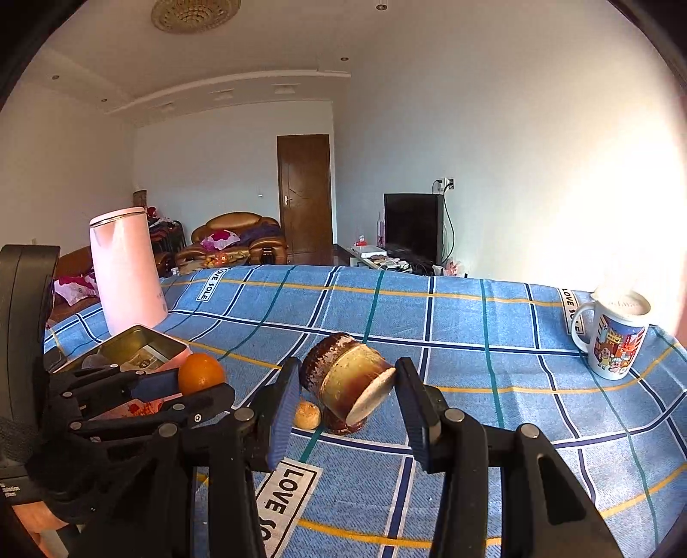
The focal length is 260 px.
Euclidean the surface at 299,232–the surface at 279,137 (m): 1.7
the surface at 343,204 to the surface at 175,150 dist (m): 3.0
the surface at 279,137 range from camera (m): 3.8
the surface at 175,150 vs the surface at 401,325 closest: surface at 401,325
